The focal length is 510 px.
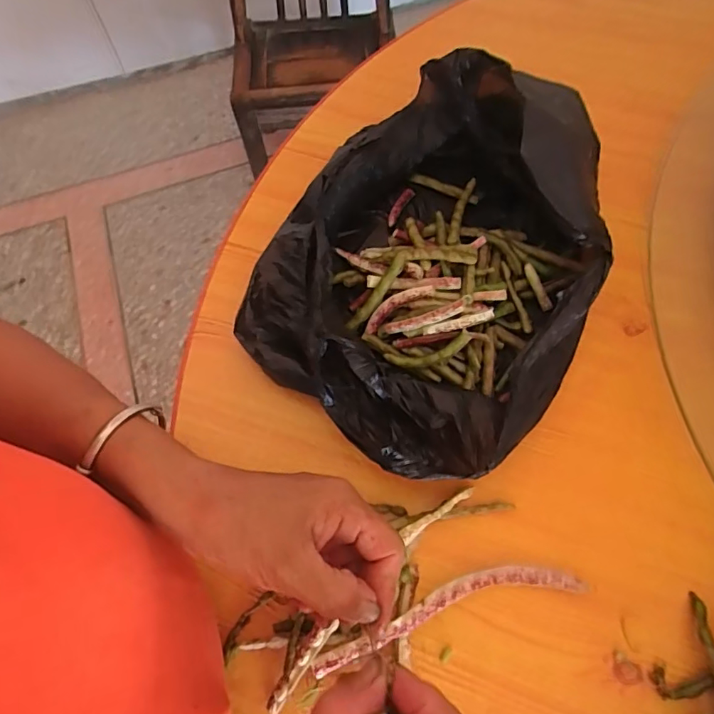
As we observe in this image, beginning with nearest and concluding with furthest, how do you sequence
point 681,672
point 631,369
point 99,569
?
point 99,569 < point 681,672 < point 631,369

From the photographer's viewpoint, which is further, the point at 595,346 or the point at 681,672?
the point at 595,346

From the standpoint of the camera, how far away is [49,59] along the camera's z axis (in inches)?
54.22

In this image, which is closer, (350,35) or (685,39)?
(685,39)

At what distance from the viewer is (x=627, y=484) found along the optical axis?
359mm

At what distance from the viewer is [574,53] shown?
1.698ft

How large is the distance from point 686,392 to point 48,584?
42.0cm

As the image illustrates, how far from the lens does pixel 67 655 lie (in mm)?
181

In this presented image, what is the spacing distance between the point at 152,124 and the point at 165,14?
0.27 metres

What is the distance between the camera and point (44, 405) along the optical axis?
10.37 inches

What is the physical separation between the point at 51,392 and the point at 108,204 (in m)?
1.26

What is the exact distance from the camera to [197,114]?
143.3cm

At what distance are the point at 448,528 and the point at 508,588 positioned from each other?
52mm

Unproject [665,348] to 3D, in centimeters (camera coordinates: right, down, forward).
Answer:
(24.3, -0.6, 40.1)

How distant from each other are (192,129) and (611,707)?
1525mm

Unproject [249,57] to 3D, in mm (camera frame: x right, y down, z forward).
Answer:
(-227, -631, 1070)

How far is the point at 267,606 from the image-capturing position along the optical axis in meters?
0.33

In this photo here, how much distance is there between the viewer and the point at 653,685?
0.31 m

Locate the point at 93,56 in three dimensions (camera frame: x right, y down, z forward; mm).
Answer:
(-726, -828, 1400)

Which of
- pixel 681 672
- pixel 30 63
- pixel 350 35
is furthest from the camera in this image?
pixel 30 63

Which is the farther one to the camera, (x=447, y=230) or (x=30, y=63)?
(x=30, y=63)

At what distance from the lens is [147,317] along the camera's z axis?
3.876 feet

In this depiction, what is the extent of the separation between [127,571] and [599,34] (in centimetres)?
62.9
